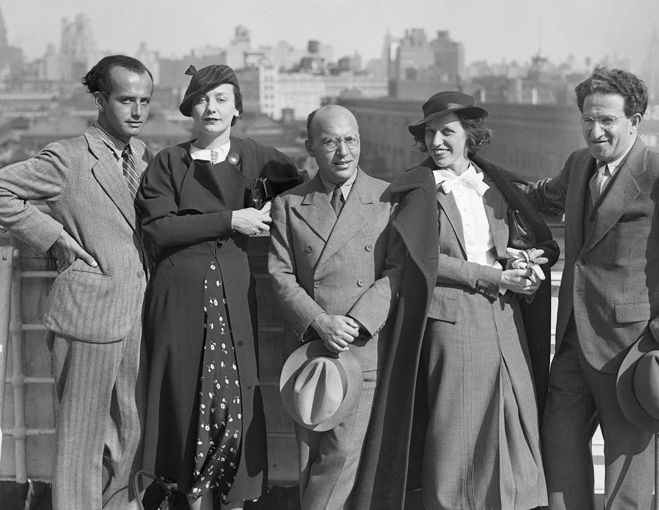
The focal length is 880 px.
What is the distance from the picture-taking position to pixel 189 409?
2.70m

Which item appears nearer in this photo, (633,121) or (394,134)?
(633,121)

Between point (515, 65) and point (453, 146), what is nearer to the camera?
point (453, 146)

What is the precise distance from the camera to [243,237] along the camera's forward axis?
2784 mm

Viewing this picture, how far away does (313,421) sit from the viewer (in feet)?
8.37

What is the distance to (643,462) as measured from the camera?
255 centimetres

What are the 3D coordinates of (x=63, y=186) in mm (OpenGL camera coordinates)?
(-812, 210, -2721)

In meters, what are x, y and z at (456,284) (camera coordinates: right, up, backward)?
(0.37, -0.09, -2.60)

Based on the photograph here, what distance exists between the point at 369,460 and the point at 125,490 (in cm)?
84

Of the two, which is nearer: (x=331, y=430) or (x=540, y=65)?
(x=331, y=430)

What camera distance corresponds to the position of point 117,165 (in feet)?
9.10

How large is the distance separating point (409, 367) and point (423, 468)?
32cm

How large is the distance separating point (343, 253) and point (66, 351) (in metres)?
0.92

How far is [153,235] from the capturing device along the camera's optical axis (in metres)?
2.64

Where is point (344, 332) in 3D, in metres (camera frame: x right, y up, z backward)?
(0.04, -0.22, -2.53)

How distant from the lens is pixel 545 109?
63.4 m

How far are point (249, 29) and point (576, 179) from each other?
77193 millimetres

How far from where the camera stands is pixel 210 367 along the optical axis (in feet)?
8.82

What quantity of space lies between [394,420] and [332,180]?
75 centimetres

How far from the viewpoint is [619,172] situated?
2.53m

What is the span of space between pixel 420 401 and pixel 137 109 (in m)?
1.27
